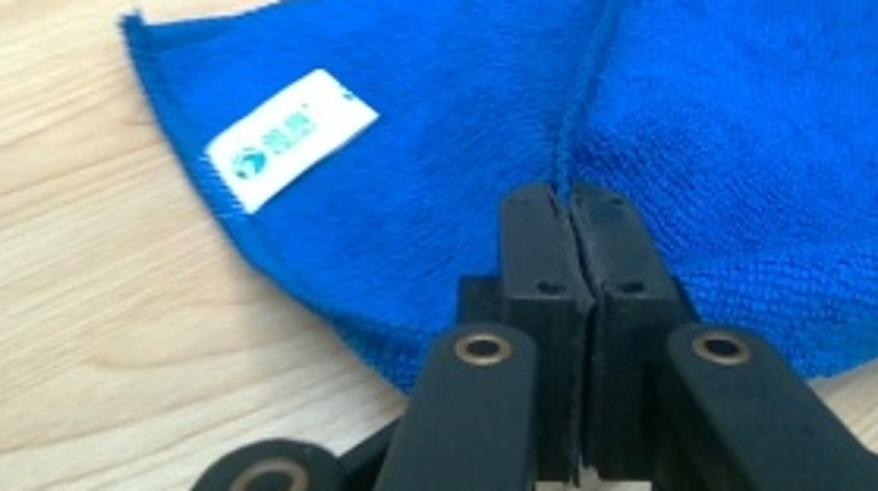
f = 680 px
**Sorting detections by x ascending, would the blue cloth located at x=810, y=36 come before or after an object sitting exactly at the image centre?
(A) before (B) after**
B

**After spinning the image half a turn, is the blue cloth located at x=810, y=36 on the right-hand side?
(A) yes (B) no**
B

